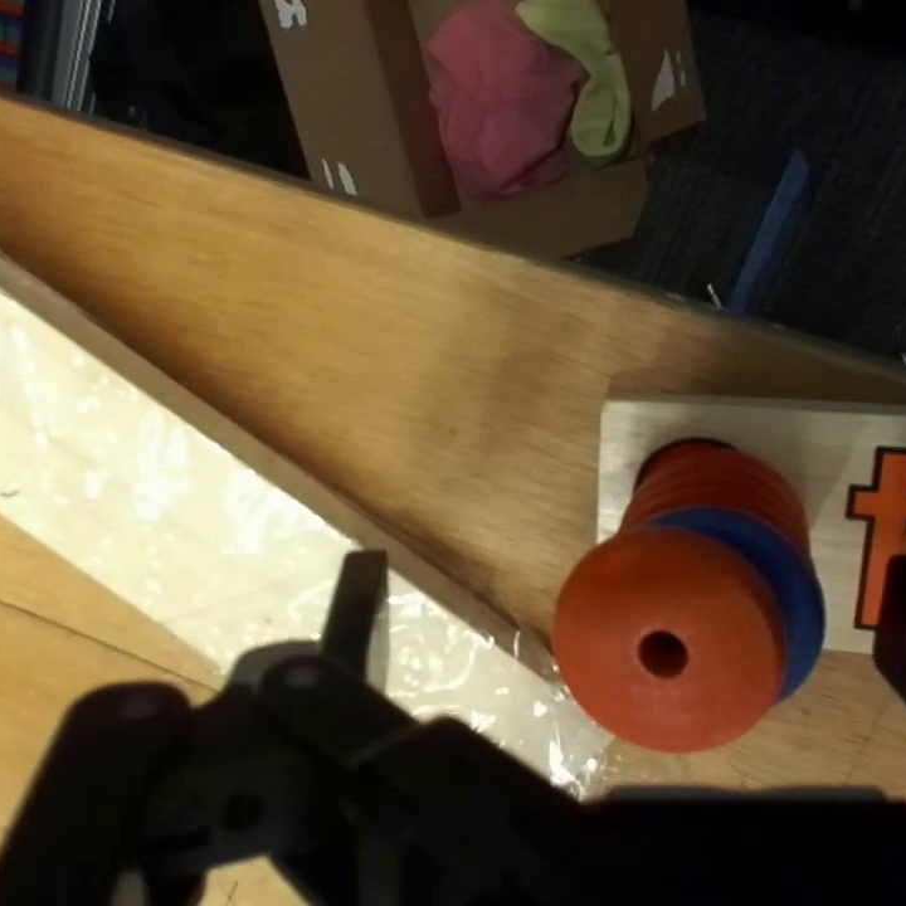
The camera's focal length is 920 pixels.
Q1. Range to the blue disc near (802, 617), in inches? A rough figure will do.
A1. 6 inches.

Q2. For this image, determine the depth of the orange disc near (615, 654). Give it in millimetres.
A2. 146 millimetres.

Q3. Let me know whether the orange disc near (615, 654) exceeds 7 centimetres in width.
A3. No.

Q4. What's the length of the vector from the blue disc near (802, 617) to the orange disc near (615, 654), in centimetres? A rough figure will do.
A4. 3 centimetres.

